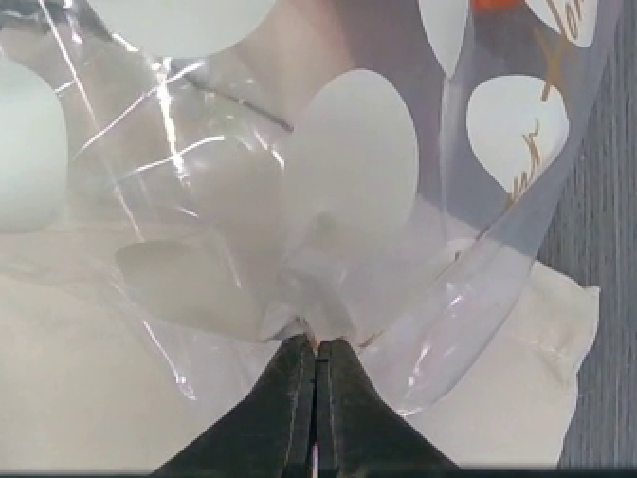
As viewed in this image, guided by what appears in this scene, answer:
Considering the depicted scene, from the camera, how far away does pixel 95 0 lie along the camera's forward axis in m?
0.098

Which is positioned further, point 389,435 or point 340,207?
point 340,207

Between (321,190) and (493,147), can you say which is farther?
(493,147)

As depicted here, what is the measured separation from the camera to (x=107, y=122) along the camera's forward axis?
10.6cm

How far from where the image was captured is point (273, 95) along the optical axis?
0.357 ft

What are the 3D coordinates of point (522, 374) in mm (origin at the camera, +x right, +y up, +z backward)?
(67, -45, -244)

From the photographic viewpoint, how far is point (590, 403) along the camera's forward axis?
0.881 ft

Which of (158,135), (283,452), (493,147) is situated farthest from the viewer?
(493,147)

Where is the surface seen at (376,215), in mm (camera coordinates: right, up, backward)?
(10, 4, -125)

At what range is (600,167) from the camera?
268 millimetres

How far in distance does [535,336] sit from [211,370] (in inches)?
4.35

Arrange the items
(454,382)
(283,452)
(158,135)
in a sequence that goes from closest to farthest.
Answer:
(283,452) < (158,135) < (454,382)

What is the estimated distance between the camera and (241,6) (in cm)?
10.1

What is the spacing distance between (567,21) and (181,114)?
9.4 centimetres

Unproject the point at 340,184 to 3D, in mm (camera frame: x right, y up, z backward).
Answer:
(3, 9, -119)

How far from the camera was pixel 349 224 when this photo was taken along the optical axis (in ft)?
0.405

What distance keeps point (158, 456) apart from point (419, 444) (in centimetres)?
13.0

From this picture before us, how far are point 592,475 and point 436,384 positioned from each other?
0.194 meters

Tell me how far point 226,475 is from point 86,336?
12.5 centimetres

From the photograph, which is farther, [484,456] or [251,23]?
[484,456]

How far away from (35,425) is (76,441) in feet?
0.038

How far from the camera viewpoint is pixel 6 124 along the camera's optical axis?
10.2 centimetres

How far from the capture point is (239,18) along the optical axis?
10.2cm
